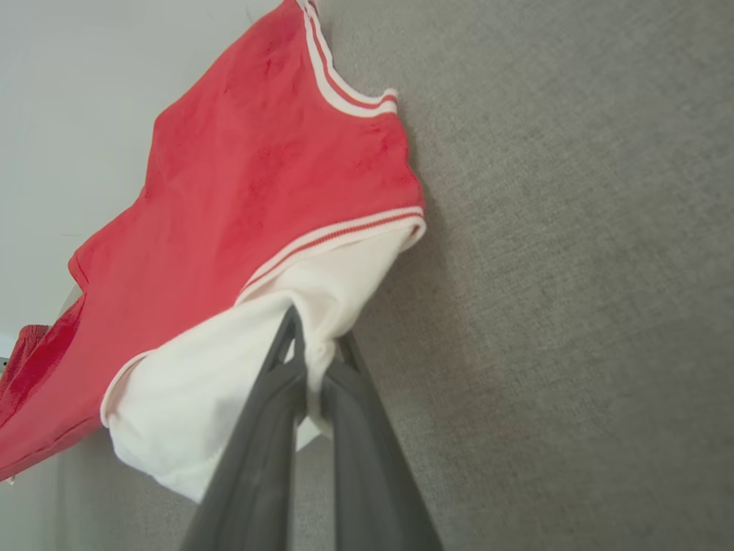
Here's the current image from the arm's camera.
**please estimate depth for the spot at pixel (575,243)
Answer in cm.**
11.6 cm

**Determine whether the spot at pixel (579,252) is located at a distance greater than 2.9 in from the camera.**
yes

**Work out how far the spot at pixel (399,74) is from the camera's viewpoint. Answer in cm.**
18.2 cm

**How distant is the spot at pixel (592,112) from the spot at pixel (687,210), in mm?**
42 mm

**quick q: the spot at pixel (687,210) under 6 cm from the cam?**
no

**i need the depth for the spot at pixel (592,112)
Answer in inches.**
4.9 in

